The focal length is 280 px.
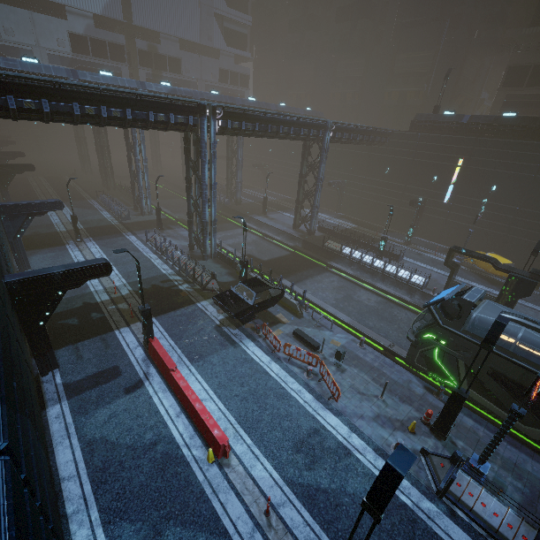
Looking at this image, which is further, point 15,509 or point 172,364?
point 172,364

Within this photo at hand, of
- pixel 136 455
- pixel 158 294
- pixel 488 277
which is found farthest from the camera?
pixel 488 277

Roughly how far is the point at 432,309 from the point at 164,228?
1079 inches

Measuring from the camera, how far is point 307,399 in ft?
42.2

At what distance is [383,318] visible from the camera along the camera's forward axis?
2120cm

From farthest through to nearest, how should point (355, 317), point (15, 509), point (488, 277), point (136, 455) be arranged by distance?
point (488, 277) → point (355, 317) → point (136, 455) → point (15, 509)

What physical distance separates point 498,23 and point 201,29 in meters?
47.9

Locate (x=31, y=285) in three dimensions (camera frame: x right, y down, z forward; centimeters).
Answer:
(-941, 60, 1120)

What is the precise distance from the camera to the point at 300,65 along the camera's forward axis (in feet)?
201

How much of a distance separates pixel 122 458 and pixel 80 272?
24.6 ft

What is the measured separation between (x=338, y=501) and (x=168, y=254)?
20651mm

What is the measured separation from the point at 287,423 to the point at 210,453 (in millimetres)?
3331

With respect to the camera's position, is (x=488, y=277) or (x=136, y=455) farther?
(x=488, y=277)

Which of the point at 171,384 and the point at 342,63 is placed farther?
the point at 342,63

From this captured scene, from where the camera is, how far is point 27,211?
19.7m

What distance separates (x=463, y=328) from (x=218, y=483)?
40.5ft

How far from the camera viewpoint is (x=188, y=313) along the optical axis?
58.9ft

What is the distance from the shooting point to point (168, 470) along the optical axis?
32.0ft

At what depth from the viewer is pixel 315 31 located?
55518 millimetres

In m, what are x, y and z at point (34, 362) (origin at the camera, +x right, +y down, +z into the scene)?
(-11.19, 4.42, 13.47)

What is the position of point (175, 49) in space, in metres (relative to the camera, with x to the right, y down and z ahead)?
(-17.20, -40.03, 52.01)

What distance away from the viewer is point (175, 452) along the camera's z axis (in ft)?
33.9

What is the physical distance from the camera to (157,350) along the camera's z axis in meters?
13.6
